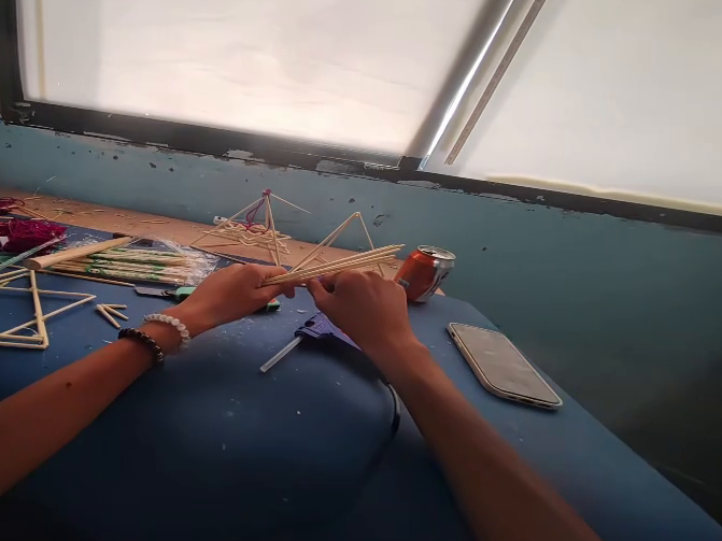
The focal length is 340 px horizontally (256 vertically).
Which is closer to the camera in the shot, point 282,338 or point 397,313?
point 397,313

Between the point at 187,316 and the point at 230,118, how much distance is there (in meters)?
0.615

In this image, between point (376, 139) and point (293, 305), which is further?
point (376, 139)

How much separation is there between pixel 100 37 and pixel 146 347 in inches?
32.48

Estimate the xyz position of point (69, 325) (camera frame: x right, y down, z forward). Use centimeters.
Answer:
(-30.8, 8.8, 30.4)

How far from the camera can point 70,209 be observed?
0.586 m

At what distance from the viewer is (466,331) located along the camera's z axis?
581mm

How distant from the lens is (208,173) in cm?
72.4

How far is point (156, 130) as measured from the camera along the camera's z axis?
63.2 centimetres

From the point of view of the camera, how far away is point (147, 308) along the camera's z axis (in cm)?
38.0

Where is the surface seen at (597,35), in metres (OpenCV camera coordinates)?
(0.391, -0.543, 0.727)

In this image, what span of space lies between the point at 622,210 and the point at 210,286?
3.124 feet

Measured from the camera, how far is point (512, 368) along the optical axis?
0.549 metres

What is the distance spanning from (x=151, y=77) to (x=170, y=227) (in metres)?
0.429

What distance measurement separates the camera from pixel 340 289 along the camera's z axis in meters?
0.370

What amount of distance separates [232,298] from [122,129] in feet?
2.215

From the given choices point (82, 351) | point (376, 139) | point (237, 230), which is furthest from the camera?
point (376, 139)

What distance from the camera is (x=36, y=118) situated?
545mm

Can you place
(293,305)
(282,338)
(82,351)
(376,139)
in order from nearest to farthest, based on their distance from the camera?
(82,351) → (282,338) → (293,305) → (376,139)

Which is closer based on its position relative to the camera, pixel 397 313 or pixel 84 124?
pixel 397 313

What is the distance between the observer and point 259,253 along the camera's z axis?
2.176 feet

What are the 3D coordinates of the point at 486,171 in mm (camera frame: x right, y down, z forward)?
(253, -285, 854)

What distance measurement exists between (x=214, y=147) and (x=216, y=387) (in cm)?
66.0
